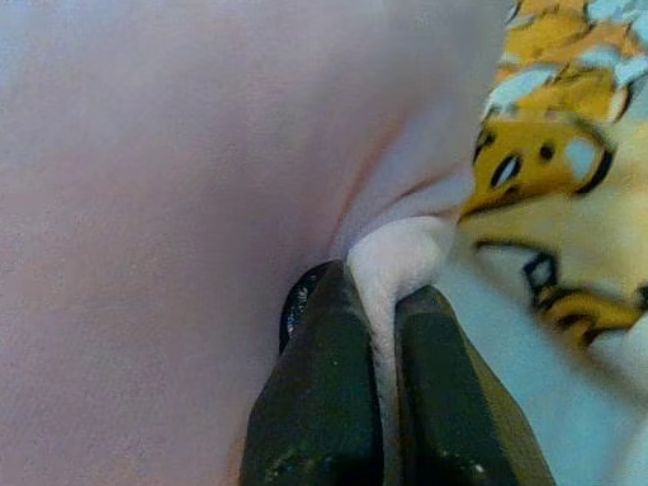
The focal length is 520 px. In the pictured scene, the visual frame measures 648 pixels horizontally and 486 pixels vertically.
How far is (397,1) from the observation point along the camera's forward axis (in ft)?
0.329

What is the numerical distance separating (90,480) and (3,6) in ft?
0.256

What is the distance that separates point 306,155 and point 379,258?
0.077ft

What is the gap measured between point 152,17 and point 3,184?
3.6 centimetres

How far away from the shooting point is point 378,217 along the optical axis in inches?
4.04

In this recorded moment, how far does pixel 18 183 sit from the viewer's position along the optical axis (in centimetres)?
7.9

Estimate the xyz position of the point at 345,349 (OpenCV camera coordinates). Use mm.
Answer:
(3, 14, 68)

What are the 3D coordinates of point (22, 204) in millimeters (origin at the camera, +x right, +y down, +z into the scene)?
(-46, -6, 79)

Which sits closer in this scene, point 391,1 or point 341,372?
point 341,372

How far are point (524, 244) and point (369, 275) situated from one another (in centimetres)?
19.8

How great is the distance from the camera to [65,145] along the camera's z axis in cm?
8.0

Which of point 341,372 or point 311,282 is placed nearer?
point 341,372

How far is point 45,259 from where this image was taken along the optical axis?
78 mm

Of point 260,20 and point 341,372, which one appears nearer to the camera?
point 341,372

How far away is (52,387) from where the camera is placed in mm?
76

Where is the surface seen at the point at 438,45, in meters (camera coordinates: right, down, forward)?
(0.023, -0.040, 0.105)

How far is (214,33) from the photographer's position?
0.288 ft

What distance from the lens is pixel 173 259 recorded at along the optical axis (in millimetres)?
84

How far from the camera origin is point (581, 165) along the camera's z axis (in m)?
0.281

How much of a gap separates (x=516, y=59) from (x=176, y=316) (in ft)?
1.698

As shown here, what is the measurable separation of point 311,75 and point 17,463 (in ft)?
0.250
